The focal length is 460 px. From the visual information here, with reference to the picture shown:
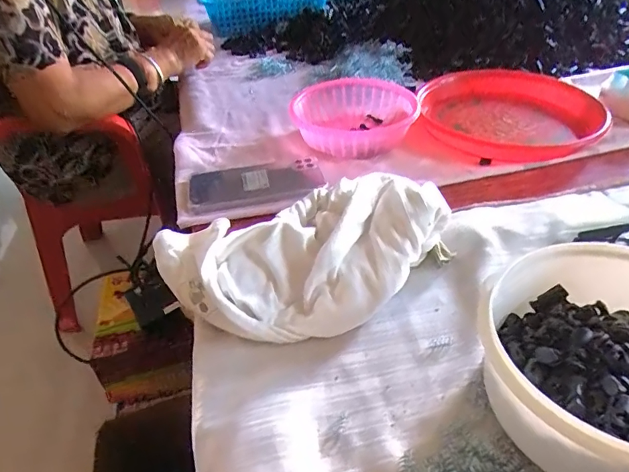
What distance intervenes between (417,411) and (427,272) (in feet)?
0.464

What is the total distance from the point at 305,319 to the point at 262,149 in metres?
0.382

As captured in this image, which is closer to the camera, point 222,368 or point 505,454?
point 505,454

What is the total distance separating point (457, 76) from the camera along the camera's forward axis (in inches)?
29.44

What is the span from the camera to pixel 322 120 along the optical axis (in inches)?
28.23

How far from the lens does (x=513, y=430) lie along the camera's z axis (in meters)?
0.277

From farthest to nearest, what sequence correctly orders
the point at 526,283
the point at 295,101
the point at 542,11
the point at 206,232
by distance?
the point at 542,11, the point at 295,101, the point at 206,232, the point at 526,283

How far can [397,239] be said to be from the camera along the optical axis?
398 mm

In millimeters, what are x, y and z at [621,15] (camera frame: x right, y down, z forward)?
(565, -406, 840)

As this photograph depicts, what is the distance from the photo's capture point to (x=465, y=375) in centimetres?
34.0

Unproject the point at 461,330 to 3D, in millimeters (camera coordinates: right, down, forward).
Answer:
(120, 77, 372)

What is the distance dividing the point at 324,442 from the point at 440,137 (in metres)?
0.445

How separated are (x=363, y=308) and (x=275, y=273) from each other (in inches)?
3.39

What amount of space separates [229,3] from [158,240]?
1009mm

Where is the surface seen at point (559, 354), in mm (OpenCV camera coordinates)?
(153, 74, 284)

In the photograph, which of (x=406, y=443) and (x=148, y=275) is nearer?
(x=406, y=443)

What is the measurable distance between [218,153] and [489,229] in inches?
16.12

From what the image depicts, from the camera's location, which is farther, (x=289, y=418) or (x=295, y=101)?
(x=295, y=101)

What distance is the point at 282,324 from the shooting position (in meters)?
0.381

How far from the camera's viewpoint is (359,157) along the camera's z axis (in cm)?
60.6

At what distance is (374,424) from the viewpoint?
1.050 ft

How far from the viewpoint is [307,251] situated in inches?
15.84

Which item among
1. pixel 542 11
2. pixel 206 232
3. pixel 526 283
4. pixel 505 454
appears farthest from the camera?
pixel 542 11
